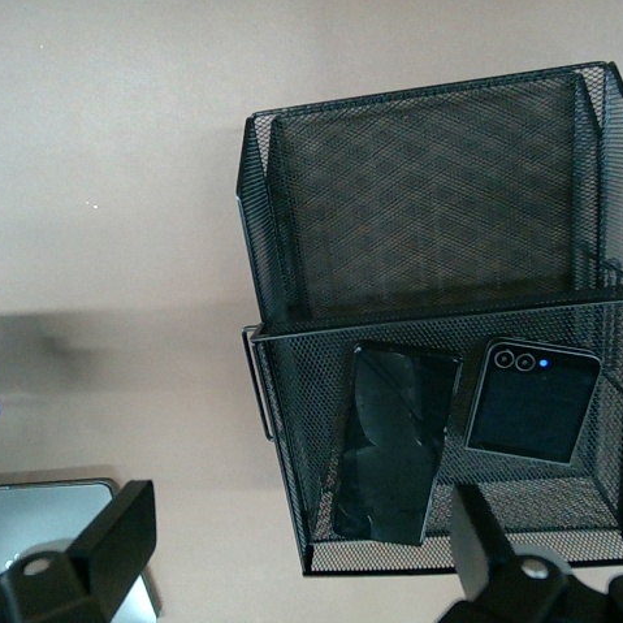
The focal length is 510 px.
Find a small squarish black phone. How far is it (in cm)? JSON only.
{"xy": [532, 403], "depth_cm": 32.7}
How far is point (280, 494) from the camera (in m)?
0.543
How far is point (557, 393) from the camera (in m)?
0.322
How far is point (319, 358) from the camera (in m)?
0.350
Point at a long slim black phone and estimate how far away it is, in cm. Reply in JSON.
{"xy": [393, 442], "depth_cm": 34.9}
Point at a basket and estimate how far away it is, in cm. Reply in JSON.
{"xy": [442, 194], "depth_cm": 42.3}
